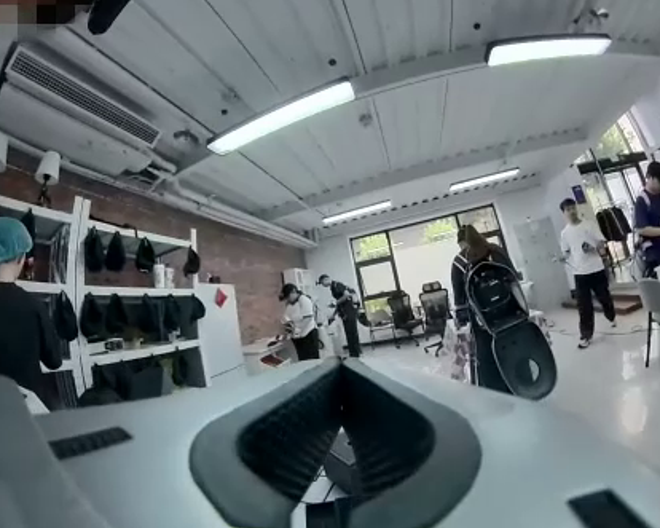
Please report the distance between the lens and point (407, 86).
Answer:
Maybe 75.8 in.
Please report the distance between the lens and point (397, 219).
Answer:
Maybe 216.6 in.
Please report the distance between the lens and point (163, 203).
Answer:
Maybe 103.6 in.
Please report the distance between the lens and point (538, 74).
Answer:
Maybe 62.7 in.
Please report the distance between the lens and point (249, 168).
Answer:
Maybe 117.3 in.
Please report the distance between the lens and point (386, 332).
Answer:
Maybe 218.9 in.
